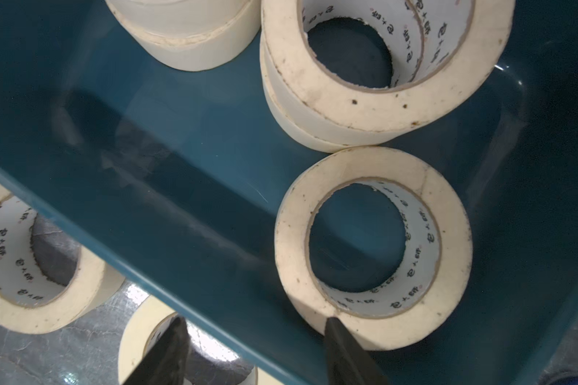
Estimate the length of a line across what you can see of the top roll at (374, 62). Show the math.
True size ≈ 10.5 cm
Endpoints: (266, 62), (496, 62)
Size in pixels = 496 − 266 = 230 px
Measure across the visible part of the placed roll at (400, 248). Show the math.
True size ≈ 11.9 cm
Endpoints: (275, 248), (471, 248)
Size in pixels = 471 − 275 = 196 px
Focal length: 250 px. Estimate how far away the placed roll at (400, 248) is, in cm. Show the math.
Distance from the camera = focal length × true size ÷ size in pixels = 250 × 11.9 ÷ 196 = 15.2 cm
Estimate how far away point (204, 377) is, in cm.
20.1
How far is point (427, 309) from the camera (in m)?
0.15
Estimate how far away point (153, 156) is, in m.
0.20
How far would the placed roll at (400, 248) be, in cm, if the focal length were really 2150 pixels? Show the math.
Distance from the camera = focal length × true size ÷ size in pixels = 2150 × 11.9 ÷ 196 = 130.5 cm
